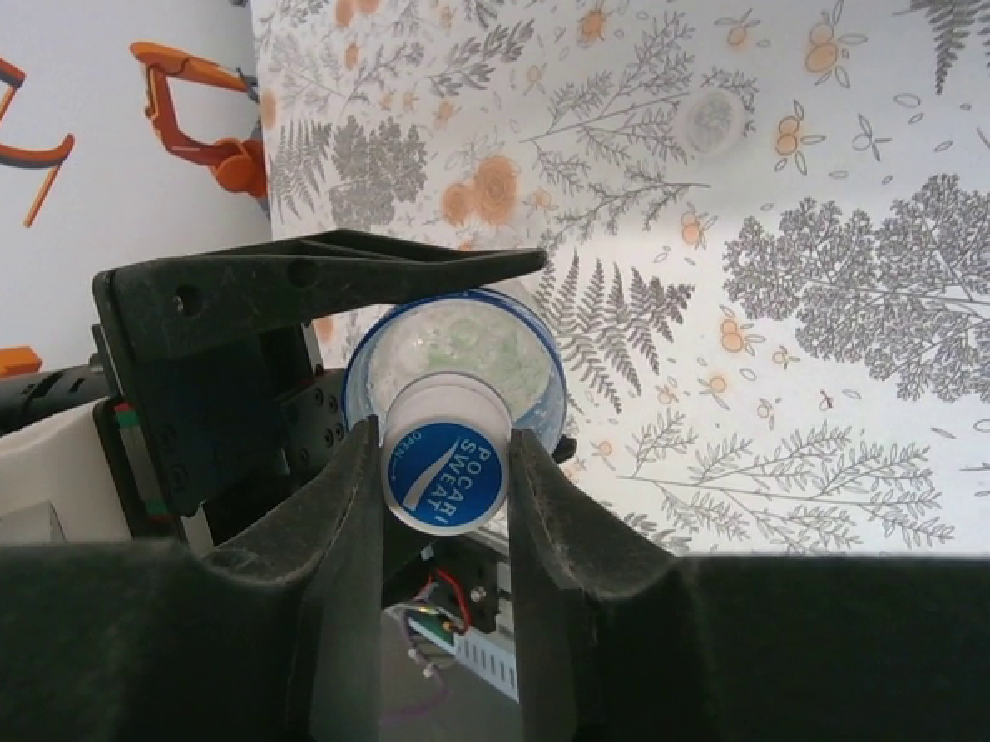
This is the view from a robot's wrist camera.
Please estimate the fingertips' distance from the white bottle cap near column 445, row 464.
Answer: 1.3 cm.
